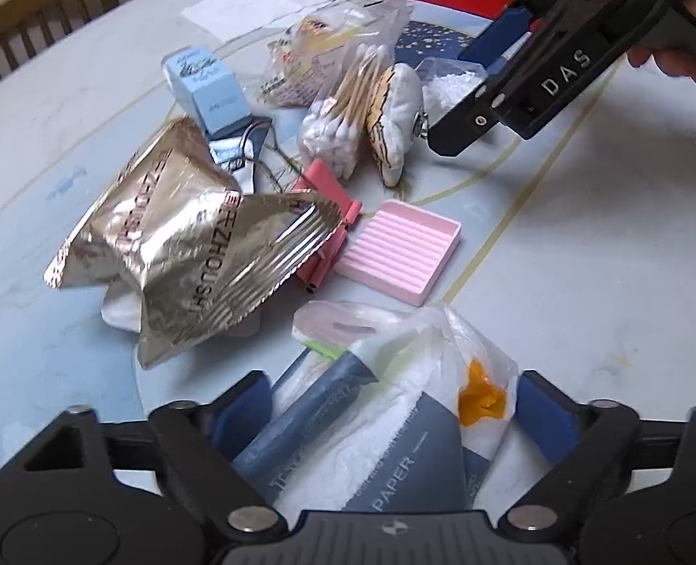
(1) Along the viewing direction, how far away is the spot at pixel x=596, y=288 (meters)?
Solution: 0.184m
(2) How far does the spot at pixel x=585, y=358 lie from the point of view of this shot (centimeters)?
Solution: 16.6cm
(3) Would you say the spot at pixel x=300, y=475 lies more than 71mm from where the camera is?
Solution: Yes
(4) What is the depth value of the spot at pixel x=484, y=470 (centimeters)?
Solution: 13.9cm
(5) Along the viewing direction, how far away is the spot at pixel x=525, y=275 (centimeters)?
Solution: 19.3cm
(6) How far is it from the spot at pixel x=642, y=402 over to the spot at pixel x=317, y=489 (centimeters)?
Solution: 12.6cm
